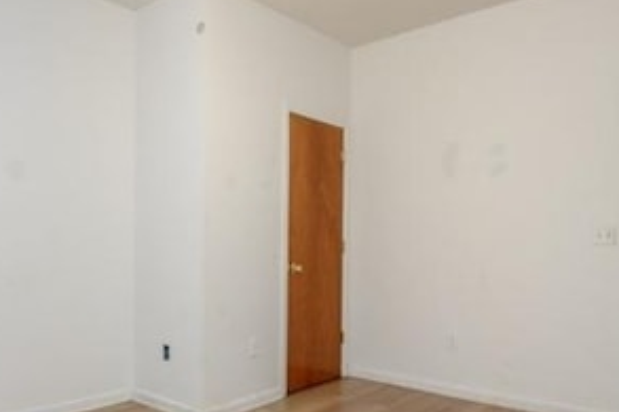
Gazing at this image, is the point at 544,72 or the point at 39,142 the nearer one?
the point at 39,142

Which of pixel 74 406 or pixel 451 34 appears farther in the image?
pixel 451 34

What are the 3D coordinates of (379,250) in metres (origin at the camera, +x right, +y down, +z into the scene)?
(0.52, 0.40, 4.67)

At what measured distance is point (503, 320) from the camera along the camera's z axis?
4.13m

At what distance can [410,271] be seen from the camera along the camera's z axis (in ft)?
14.9

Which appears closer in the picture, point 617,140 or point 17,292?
point 17,292

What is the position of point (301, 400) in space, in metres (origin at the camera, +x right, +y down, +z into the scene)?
(-0.09, 1.43, 3.84)

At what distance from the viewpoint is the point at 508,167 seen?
13.8 ft

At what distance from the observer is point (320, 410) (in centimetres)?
362

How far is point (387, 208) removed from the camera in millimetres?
4667

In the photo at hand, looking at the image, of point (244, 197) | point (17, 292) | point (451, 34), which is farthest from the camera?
point (451, 34)

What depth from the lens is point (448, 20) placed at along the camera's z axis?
4489mm

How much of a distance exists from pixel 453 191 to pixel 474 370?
1349mm

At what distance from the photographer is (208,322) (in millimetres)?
3305

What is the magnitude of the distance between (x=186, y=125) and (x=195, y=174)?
13.3 inches

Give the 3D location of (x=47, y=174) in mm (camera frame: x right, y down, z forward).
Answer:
(-1695, -210, 3142)

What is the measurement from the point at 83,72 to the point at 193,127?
86cm

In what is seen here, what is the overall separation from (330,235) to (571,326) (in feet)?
5.73

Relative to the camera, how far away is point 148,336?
3549mm

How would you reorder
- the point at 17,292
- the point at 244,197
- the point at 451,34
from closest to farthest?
the point at 17,292 → the point at 244,197 → the point at 451,34

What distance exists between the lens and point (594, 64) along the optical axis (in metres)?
3.99

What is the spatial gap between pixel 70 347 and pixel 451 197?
9.95 feet

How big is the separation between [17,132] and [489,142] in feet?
10.8
